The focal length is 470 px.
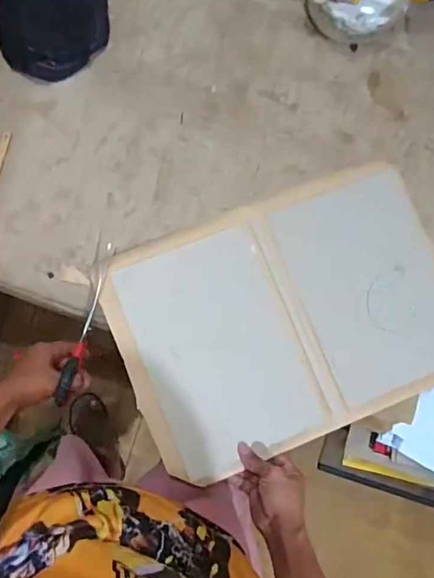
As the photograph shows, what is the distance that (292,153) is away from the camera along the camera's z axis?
733 mm

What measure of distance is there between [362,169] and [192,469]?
49.3 cm

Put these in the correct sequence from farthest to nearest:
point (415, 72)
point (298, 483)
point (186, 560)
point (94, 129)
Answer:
1. point (415, 72)
2. point (94, 129)
3. point (298, 483)
4. point (186, 560)

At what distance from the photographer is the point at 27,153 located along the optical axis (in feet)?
2.16

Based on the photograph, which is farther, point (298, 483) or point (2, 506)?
point (298, 483)

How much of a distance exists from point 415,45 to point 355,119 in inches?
6.08

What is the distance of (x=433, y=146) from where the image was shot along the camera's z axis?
0.78 meters

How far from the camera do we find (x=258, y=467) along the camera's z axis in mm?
612

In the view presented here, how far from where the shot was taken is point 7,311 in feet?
4.29

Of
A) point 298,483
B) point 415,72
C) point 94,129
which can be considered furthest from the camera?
point 415,72

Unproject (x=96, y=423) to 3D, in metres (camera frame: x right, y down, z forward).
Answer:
(-0.362, 0.397, 1.358)

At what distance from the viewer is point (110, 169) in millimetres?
680

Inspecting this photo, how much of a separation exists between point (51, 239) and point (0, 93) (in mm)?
230

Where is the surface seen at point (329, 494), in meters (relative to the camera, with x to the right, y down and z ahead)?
(0.336, 0.637, 1.529)

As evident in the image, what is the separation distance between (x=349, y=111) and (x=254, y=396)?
18.32 inches

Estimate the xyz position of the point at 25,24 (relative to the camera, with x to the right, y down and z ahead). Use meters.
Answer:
(-0.283, -0.389, 0.660)

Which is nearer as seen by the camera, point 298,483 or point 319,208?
point 298,483

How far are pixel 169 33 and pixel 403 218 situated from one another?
1.452 feet

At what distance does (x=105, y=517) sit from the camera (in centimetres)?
47.0

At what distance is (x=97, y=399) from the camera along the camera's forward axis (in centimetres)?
137.4

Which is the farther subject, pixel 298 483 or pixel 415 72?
pixel 415 72

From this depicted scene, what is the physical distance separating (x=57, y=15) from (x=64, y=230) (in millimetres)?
321

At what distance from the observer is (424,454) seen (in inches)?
36.46
